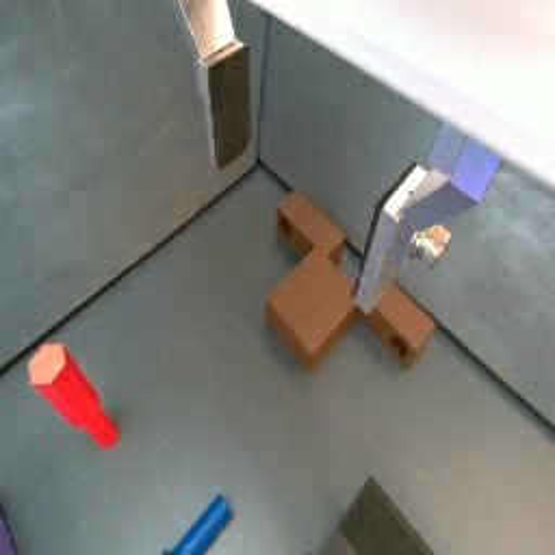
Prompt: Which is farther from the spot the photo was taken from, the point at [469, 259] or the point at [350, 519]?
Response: the point at [469, 259]

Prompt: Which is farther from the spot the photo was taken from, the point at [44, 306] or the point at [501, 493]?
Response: the point at [44, 306]

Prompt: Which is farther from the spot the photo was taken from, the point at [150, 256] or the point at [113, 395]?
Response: the point at [150, 256]

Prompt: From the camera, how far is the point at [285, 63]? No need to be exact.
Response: 424 millimeters

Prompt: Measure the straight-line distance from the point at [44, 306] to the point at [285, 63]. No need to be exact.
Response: 339 millimeters

